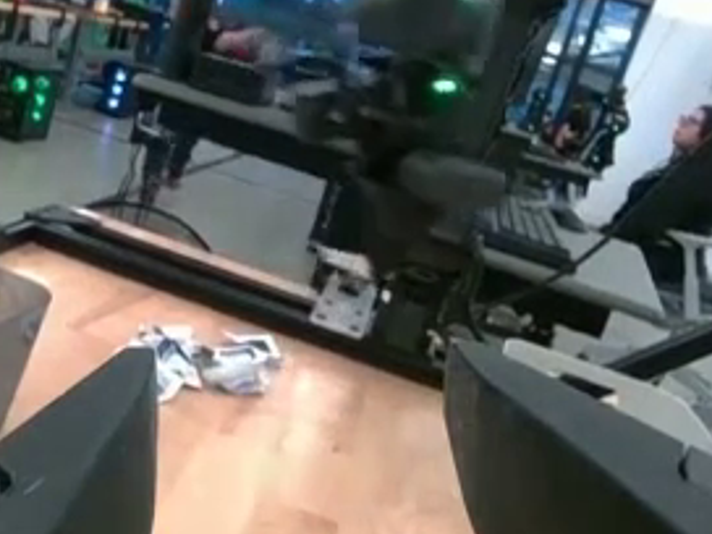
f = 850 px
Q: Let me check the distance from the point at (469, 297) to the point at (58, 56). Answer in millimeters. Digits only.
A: 4891
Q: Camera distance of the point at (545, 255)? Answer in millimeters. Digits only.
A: 1063
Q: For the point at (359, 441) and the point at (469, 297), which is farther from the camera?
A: point at (469, 297)
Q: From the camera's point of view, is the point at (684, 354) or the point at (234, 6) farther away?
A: point at (234, 6)
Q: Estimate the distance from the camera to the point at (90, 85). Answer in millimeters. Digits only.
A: 5247
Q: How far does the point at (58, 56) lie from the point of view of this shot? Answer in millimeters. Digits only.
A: 5071
